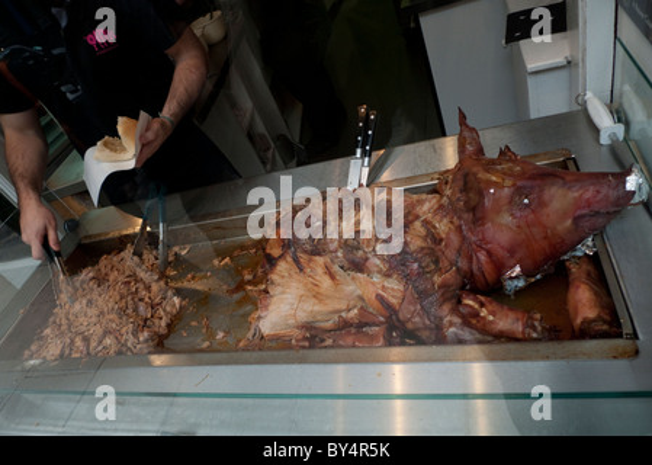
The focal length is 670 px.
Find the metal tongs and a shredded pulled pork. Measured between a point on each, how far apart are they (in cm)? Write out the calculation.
Metal tongs: at (161, 227), depth ≈ 169.7 cm
Shredded pulled pork: at (109, 311), depth ≈ 155.2 cm
Difference across the image ≈ 21.3 cm
Depth difference = 169.7 - 155.2 = 14.5 cm
Total distance = √(difference across the image² + depth difference²) = √(21.3² + 14.5²) = 25.8 cm
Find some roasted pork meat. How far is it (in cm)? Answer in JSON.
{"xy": [437, 257], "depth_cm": 130.7}
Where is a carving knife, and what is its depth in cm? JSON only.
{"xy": [359, 148], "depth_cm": 152.9}
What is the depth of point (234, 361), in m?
1.26
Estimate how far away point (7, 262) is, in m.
1.58
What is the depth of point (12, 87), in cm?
173.9
